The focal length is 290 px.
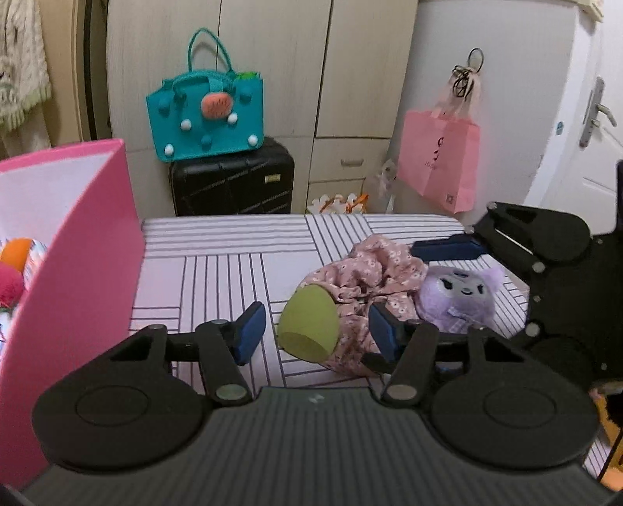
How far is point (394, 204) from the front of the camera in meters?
1.086

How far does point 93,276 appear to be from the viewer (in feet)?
0.414

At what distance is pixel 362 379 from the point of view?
0.174m

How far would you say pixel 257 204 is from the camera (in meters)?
0.796

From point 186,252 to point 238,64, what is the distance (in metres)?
0.724

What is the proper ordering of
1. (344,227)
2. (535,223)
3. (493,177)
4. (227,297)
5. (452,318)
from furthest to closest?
(493,177) → (344,227) → (227,297) → (452,318) → (535,223)

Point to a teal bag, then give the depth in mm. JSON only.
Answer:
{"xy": [206, 117], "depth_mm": 604}

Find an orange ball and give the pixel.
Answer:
[16, 251]

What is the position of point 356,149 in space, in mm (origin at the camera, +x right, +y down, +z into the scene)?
(161, -352, 1069)

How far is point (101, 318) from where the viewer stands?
13.0 centimetres

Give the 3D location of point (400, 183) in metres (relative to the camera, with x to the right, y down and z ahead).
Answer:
(0.316, -0.211, 1.024)

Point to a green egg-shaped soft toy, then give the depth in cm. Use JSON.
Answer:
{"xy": [307, 328], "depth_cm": 16.7}

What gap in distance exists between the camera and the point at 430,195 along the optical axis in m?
0.819

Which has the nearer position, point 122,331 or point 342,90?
point 122,331

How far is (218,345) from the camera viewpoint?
8.2 cm

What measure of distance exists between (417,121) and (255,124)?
501mm

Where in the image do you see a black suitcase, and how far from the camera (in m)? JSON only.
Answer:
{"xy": [233, 183], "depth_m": 0.728}

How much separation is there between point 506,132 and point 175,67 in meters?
0.918

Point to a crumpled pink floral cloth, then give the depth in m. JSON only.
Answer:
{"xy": [369, 272], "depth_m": 0.204}

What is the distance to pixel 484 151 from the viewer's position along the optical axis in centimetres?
67.1

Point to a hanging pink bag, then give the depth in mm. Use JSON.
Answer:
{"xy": [439, 160], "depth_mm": 771}

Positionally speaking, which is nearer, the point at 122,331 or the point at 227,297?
the point at 122,331

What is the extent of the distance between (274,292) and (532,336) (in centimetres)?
18.2
